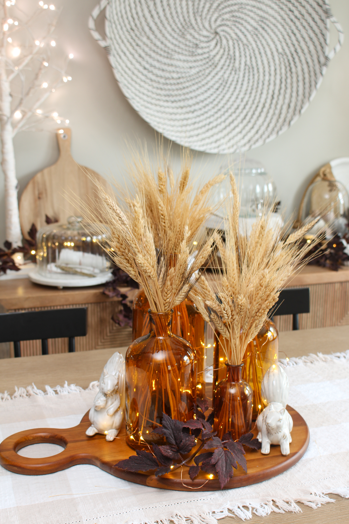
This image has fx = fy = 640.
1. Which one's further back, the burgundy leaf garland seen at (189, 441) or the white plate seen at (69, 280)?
the white plate
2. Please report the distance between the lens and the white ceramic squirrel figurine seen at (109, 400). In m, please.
about 0.995 m
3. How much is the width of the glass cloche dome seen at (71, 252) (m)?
about 0.241 m
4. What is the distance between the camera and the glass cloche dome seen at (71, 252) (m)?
about 2.007 m
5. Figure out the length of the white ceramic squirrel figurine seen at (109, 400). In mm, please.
about 138 mm
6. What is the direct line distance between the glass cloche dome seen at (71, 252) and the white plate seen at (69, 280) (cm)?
about 9.1 cm
